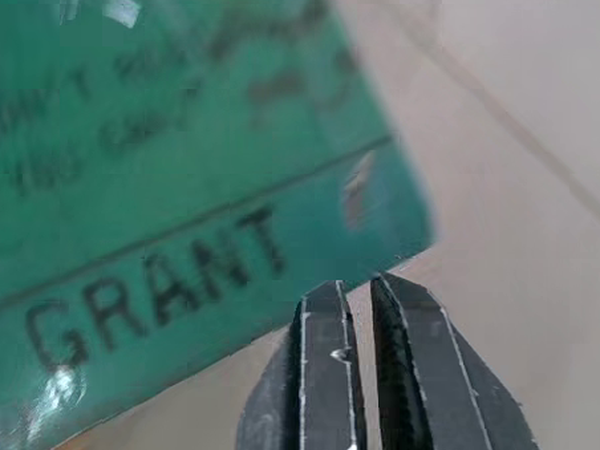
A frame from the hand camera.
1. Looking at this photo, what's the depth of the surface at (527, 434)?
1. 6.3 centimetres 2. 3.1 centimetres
1.
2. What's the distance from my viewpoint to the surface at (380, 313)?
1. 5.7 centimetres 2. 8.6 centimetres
2.
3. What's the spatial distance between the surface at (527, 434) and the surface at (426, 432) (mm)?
13 millimetres
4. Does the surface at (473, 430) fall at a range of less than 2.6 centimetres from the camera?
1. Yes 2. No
2.
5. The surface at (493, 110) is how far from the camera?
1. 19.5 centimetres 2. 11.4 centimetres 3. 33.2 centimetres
1.
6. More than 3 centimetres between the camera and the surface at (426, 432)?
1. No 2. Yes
2.
